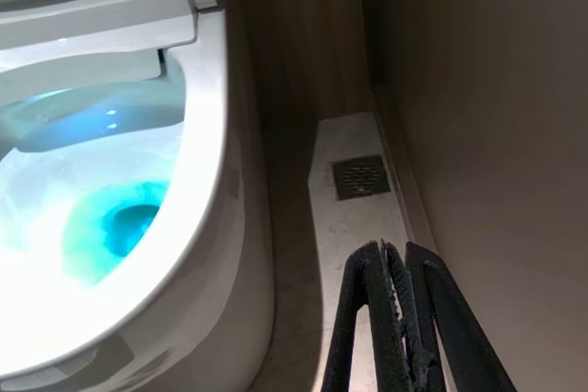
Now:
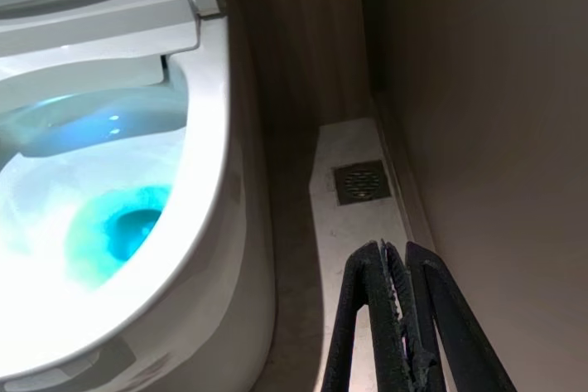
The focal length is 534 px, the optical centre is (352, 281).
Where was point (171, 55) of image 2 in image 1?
[168, 48]
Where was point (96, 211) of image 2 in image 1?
[93, 207]
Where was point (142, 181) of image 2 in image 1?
[138, 176]
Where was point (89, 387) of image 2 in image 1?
[86, 385]
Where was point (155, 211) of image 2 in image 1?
[153, 207]
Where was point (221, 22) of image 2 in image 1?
[219, 15]
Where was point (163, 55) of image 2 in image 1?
[160, 49]
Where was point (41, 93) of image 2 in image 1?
[37, 87]
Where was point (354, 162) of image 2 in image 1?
[353, 157]
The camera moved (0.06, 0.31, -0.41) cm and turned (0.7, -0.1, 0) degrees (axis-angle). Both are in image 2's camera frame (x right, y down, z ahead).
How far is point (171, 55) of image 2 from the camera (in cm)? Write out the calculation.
Match in image 1: (168, 48)
Lens distortion: small
Corrected for the turn = (168, 48) rotated by (-0.7, 0.1, 0) degrees = (170, 56)
Disparity in x = 170 - 171 = -1 px, too small to triangulate
Depth ~ 60.5 cm
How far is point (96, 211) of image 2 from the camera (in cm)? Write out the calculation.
Match in image 1: (93, 207)
Lens distortion: small
Corrected for the turn = (93, 207) rotated by (-0.7, 0.1, 0) degrees = (95, 214)
Disparity in y = 214 - 211 = 3 px, too small to triangulate
Depth ~ 74.6 cm
